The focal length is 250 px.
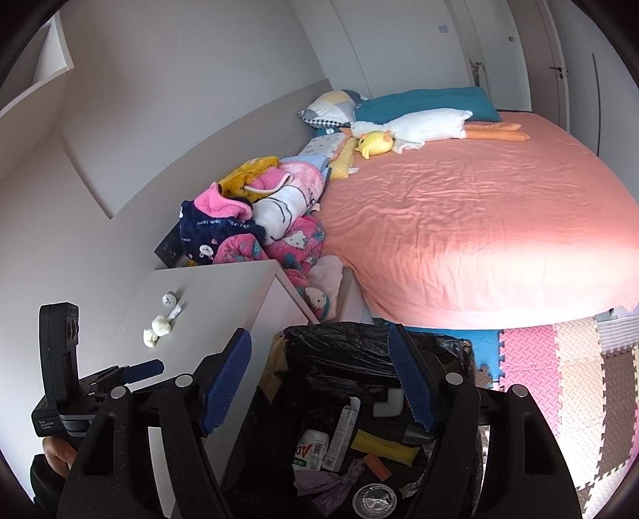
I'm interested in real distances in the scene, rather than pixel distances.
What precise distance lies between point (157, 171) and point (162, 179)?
0.120ft

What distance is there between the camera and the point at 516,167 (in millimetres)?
758

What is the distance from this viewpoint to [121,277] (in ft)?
1.767

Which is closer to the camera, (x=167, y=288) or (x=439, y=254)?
(x=167, y=288)

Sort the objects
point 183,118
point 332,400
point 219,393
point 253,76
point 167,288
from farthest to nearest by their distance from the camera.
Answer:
point 253,76 → point 183,118 → point 167,288 → point 332,400 → point 219,393

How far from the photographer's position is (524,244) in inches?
21.85

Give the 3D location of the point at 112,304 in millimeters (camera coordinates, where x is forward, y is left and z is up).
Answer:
(505, 589, -100)

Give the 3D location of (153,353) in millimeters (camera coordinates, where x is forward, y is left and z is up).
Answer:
(379, 325, -165)

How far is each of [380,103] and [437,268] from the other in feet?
4.619

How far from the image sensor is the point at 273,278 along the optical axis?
0.420 metres

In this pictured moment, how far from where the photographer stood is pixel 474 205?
2.396 ft

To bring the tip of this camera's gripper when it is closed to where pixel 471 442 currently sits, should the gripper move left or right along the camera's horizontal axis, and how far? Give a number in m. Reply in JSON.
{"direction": "right", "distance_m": 0.041}

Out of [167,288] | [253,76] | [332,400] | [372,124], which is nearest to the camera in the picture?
[332,400]

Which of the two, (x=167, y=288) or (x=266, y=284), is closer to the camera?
(x=266, y=284)

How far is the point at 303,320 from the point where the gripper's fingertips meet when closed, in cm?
39.0

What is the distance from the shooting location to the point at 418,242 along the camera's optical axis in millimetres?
726

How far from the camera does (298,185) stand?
894 mm

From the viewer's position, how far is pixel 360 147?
4.180 feet

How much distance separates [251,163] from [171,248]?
0.478 m

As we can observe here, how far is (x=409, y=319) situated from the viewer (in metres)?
0.877

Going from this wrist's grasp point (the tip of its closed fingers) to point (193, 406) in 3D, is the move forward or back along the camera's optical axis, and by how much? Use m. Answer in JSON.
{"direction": "back", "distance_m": 0.064}

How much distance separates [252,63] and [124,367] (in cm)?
158.2

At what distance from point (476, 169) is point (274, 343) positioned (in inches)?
41.28

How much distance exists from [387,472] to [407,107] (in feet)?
5.903

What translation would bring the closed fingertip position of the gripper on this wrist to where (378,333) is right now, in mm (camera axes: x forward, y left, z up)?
(228, -87, -61)

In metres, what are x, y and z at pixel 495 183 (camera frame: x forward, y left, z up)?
(0.754, -0.700, 0.340)
